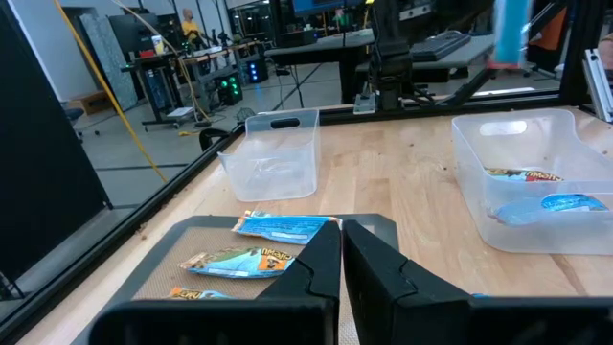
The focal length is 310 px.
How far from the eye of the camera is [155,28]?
11.849ft

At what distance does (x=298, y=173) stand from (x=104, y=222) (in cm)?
225.8

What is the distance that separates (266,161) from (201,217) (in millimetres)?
125

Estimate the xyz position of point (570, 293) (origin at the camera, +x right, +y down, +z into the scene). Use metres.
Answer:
(0.218, 0.098, 0.255)

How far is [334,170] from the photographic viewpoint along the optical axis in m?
0.527

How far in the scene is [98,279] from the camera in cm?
36.2

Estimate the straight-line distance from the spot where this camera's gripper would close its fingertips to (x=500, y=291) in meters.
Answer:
0.237

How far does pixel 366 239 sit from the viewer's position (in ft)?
0.291

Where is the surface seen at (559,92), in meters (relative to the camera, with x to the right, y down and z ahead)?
(0.523, -0.174, 0.639)

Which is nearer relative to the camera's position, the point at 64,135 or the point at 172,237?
the point at 172,237

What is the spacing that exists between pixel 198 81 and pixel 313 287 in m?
4.743

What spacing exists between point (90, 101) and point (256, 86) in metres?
2.722

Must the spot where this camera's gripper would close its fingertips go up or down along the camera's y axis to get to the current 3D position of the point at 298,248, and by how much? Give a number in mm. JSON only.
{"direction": "down", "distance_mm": 64}

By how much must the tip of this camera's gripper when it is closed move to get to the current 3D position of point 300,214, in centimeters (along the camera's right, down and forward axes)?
(-2.2, 3.3, 31.3)

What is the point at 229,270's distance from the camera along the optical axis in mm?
325

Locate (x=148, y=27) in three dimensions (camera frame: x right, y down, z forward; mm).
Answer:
(-1853, -1717, 3552)

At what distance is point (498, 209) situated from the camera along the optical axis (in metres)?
0.296

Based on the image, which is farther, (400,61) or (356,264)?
(400,61)

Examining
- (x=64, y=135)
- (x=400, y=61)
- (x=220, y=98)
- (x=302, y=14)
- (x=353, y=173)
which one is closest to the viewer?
(x=353, y=173)

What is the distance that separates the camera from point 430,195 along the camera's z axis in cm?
41.5

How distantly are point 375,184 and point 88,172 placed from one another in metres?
2.460

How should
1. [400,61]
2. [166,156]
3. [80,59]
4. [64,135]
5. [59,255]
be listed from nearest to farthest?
[400,61], [59,255], [64,135], [166,156], [80,59]

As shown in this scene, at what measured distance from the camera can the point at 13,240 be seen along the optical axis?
1680 mm

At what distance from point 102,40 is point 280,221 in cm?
564.6

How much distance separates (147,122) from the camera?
4.352 m

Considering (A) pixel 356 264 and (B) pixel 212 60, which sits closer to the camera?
(A) pixel 356 264

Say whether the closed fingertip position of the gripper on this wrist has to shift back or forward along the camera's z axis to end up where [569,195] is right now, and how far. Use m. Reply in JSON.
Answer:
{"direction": "forward", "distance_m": 0.162}
